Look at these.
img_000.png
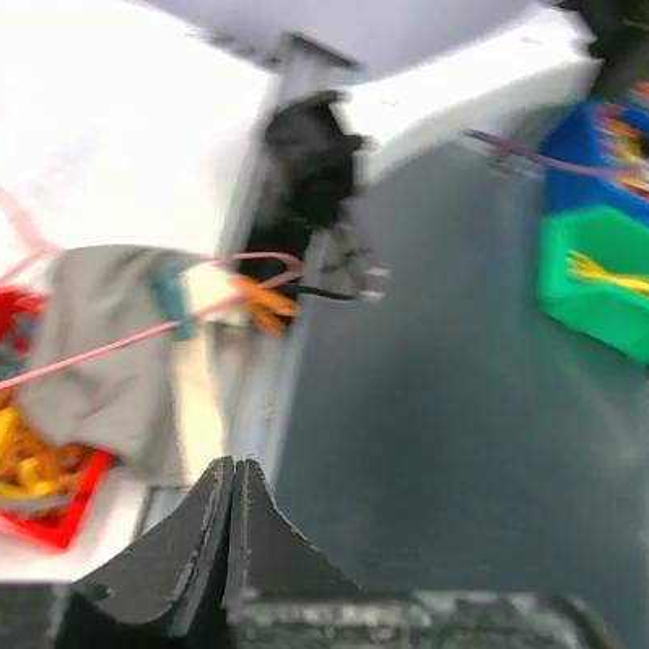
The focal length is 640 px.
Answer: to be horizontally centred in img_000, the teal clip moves right.
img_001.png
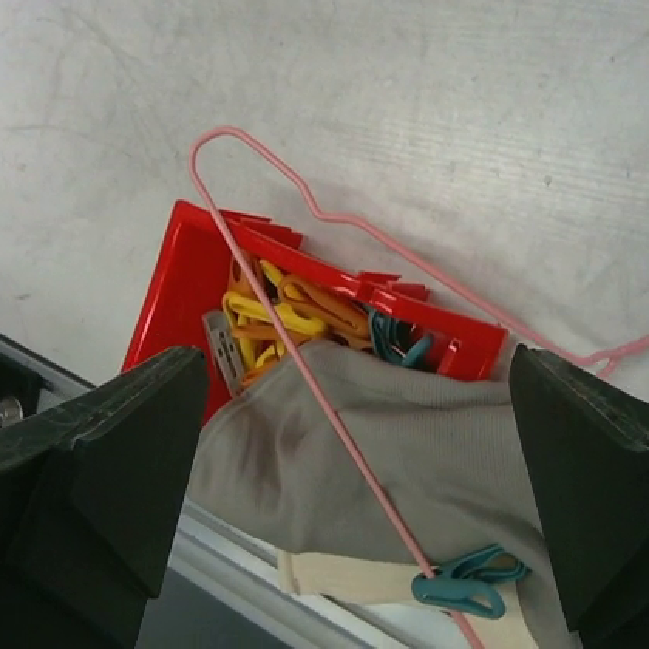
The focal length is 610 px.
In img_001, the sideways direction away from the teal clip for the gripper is left.
